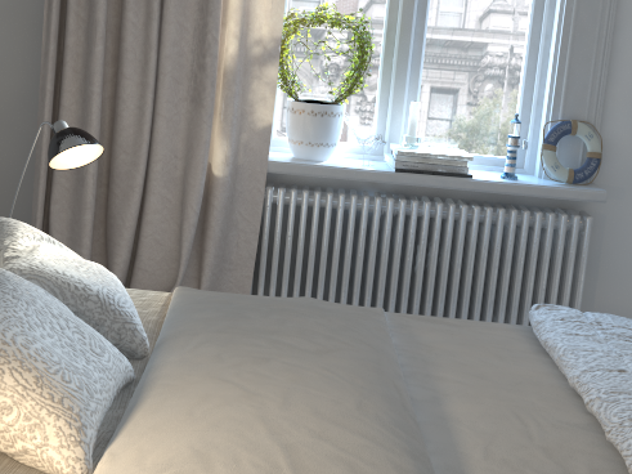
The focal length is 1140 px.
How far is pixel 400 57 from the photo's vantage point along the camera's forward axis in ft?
13.9

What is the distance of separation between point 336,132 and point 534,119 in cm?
74

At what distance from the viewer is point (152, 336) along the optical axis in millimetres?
2594

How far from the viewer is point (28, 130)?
4.20 meters

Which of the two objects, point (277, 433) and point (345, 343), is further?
point (345, 343)

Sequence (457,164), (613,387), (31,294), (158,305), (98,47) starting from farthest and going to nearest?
(457,164) > (98,47) > (158,305) > (613,387) > (31,294)

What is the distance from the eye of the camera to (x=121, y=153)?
3.95 metres

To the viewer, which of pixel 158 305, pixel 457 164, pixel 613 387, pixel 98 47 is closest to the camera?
pixel 613 387

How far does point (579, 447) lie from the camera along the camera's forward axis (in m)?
2.12

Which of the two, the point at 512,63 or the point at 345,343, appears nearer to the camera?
the point at 345,343

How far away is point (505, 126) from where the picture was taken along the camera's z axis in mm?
4339

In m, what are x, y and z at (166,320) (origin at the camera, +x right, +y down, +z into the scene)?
(-0.34, 0.19, 2.62)

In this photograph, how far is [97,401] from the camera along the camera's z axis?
6.29ft

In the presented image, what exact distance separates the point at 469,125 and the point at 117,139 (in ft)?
4.34

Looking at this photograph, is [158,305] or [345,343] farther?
[158,305]

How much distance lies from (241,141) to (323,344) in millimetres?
1732

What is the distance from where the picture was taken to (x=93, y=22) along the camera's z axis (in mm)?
3832

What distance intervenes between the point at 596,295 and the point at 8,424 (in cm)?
296

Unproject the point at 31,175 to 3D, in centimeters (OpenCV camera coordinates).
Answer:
(-108, -23, 424)

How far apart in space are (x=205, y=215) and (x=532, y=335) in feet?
4.87

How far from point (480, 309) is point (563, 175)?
557mm

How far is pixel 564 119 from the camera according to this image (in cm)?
419

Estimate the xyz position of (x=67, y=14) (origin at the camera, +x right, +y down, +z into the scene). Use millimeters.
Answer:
(-858, -769, 3863)
